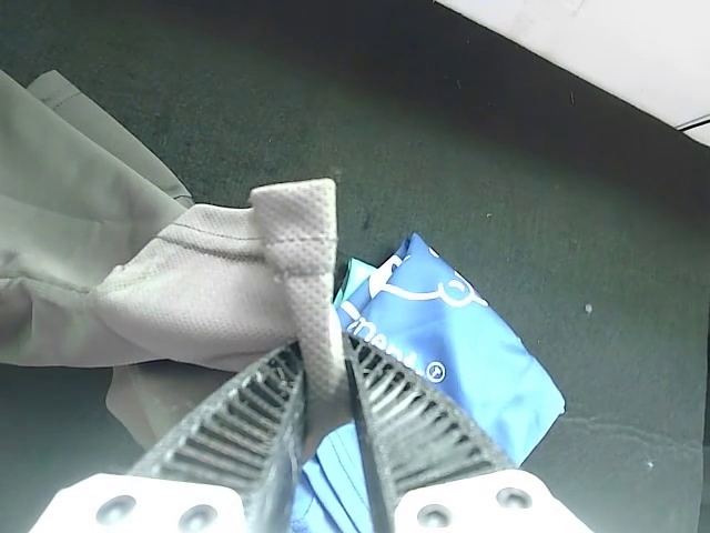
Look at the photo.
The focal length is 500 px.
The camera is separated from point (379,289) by 33.7 centimeters.
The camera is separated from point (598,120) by 48.7 centimeters.
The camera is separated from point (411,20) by 42.4 centimeters.
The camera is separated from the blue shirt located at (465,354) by 33.6 centimeters.
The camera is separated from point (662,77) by 47.4 centimeters.
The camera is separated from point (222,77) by 35.4 centimeters.
